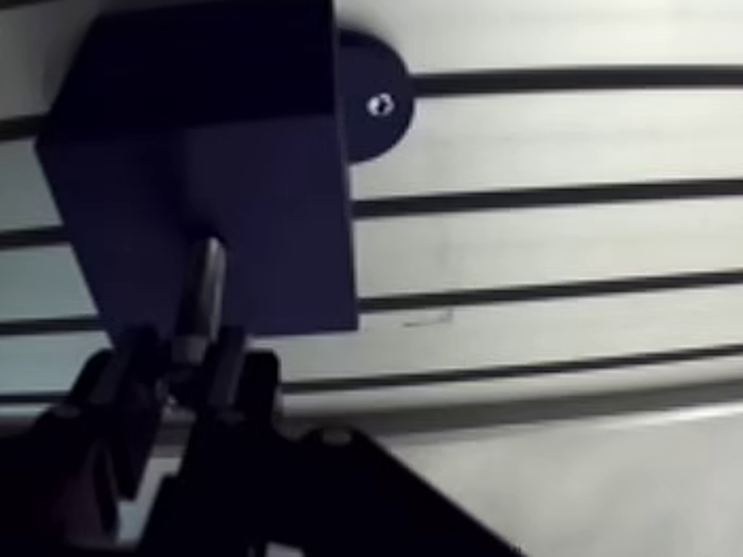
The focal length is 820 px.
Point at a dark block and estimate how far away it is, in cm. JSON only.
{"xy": [189, 147], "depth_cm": 18.9}
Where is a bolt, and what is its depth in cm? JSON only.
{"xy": [382, 102], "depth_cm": 25.0}
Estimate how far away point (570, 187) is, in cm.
29.2
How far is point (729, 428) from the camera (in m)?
0.383
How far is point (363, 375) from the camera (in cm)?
36.7
